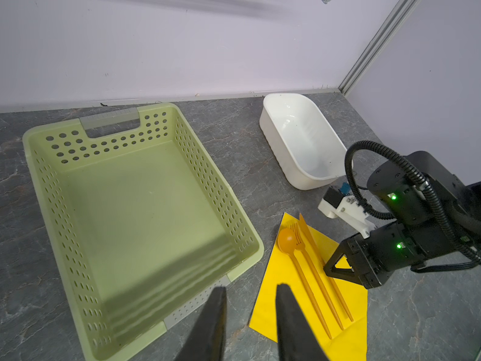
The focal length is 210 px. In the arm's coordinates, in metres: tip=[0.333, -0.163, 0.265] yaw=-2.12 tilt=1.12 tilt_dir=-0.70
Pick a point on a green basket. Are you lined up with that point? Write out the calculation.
Green basket: at (153, 235)
Spot straight below the gripper: (194, 329)
Offset right in the picture: about -0.082 m
Offset up in the picture: about 0.116 m
Picture right, in the arm's axes = (cos(yaw), sin(yaw)) = (cos(-2.12), sin(-2.12)) = (-0.522, -0.853)
Picture up, in the arm's axes = (-sin(yaw), cos(yaw)) = (0.853, -0.522)
Move = offset right * picture right + offset up * picture up = -0.082 * (-0.522, -0.853) + 0.116 * (0.853, -0.522) = (0.142, 0.009) m
Goal = tip + move = (0.333, -0.163) + (0.142, 0.009) = (0.475, -0.154) m
Distance to move = sqrt(0.142^2 + 0.009^2) = 0.142 m
Lined up (within 0.02 m)? 0.142 >= 0.02, so no
